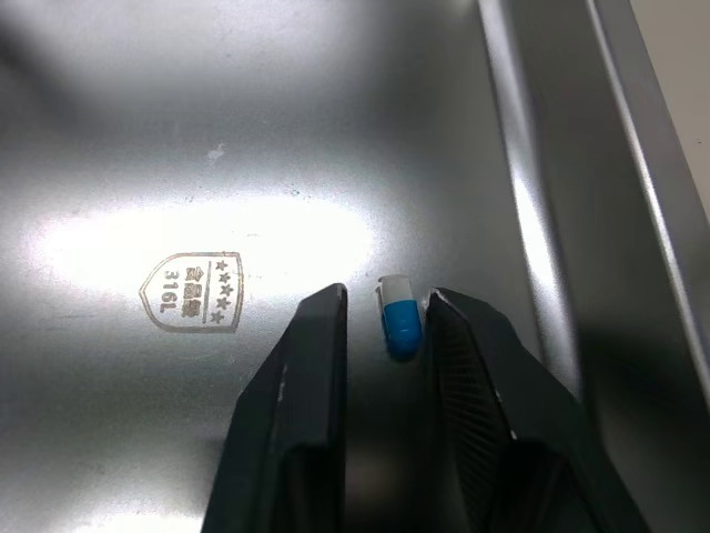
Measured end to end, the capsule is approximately 2.0 cm.
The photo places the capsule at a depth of 9.9 cm.
